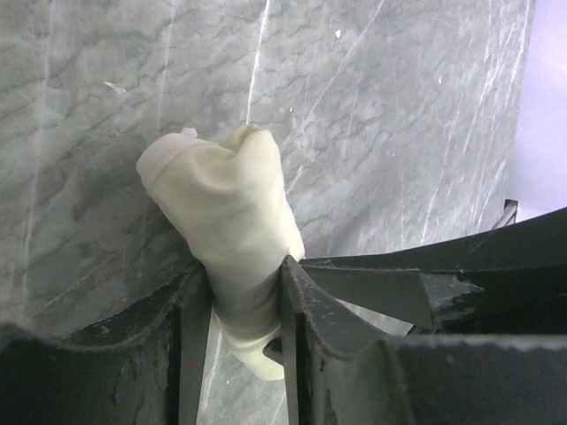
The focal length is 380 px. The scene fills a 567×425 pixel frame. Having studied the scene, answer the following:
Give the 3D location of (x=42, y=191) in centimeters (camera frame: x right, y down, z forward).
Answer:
(-6.6, -0.6, 10.1)

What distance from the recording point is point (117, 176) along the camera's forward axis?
0.382 feet

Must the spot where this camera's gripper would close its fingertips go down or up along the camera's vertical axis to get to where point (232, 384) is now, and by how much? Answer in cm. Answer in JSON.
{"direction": "down", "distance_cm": 6.4}

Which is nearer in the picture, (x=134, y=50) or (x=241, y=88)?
(x=134, y=50)

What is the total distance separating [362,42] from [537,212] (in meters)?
0.500

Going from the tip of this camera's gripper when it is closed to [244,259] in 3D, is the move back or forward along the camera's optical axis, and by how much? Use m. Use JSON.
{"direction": "back", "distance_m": 0.034}

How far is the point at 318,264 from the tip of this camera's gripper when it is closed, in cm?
3.0

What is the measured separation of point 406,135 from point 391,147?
2.1 centimetres

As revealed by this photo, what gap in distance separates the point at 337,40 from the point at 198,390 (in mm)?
164

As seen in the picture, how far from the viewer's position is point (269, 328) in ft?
0.438

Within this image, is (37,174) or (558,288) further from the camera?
(558,288)

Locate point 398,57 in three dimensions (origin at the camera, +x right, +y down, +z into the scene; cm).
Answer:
(6.8, -9.3, 23.3)

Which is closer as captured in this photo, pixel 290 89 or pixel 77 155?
pixel 77 155

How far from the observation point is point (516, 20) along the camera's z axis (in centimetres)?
40.0

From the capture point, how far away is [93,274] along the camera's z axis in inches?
4.59

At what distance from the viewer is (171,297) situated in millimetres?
96

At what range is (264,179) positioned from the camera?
10.5 cm

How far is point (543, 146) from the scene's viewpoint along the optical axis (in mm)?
528

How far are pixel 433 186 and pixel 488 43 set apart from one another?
143 millimetres

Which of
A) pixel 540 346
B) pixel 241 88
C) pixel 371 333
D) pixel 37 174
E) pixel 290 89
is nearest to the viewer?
pixel 540 346

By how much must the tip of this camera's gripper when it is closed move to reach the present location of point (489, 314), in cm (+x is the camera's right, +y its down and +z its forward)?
(9.4, 2.1, 0.2)

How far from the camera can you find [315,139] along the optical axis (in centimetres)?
18.8

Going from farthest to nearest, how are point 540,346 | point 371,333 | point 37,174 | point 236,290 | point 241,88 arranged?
point 241,88
point 236,290
point 37,174
point 371,333
point 540,346

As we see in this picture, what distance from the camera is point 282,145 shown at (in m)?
0.171

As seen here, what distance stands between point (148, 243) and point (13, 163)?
1.90 inches

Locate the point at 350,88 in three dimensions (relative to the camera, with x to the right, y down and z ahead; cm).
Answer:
(3.4, -6.5, 20.2)

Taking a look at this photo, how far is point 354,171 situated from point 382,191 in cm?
4.0
